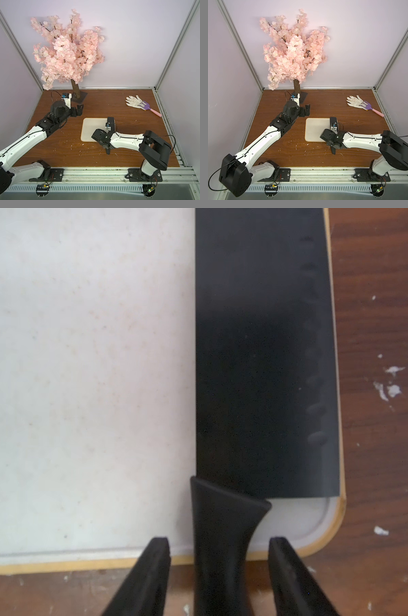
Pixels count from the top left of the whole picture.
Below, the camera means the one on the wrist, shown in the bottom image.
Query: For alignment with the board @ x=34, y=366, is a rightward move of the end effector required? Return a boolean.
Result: false
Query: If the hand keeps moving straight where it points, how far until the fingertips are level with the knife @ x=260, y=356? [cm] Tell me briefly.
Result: 4.6 centimetres ahead.
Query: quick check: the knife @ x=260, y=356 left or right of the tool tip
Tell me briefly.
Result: I'd say right.
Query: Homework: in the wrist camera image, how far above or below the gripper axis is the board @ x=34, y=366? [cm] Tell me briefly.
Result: The board @ x=34, y=366 is 5.5 centimetres up.
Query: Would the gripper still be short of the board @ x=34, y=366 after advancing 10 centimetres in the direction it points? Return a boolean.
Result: false
